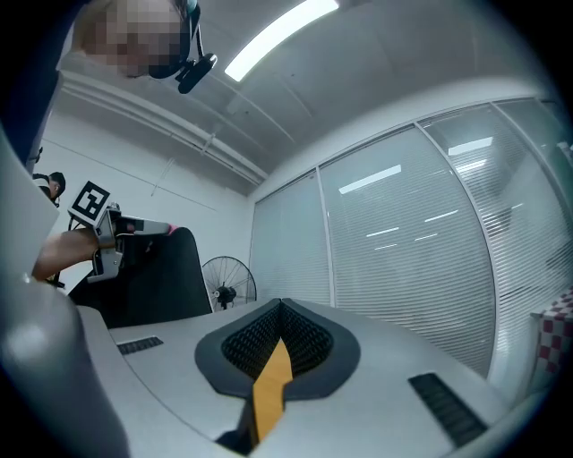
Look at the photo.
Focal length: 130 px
**Tell me the distance between the camera and the spot at pixel <293, 259>.**
1.24 m.

**Of the spot at pixel <254, 213> and the spot at pixel <216, 283>, which is a longer way from the camera?**
The spot at pixel <254, 213>.

**Taking depth into account, what's the distance between the spot at pixel <216, 283> and the spot at pixel <254, 213>?**
1.09 m.

**Compute the norm of the vector from the spot at pixel <195, 134> to the spot at pixel <242, 180>.**
1.08 m.

**For my depth test, please say which of the spot at pixel <242, 180> and the spot at pixel <220, 149> is the farther object.**
The spot at pixel <242, 180>.

**what is distance of the spot at pixel <195, 134> to the camera**
1.24 m.

**If you measured straight from the spot at pixel <293, 259> to the spot at pixel <317, 125> with a ruler, what would you get?**
1.85 m.

